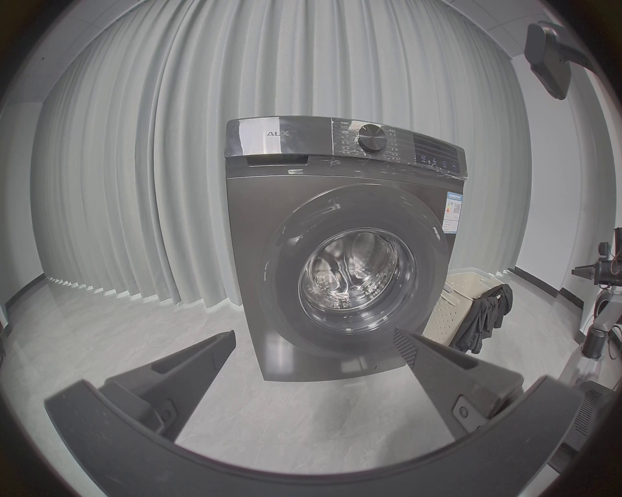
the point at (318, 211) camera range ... 311mm
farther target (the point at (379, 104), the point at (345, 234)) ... The point at (379, 104)
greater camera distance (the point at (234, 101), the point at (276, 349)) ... The point at (234, 101)
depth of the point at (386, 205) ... 311mm
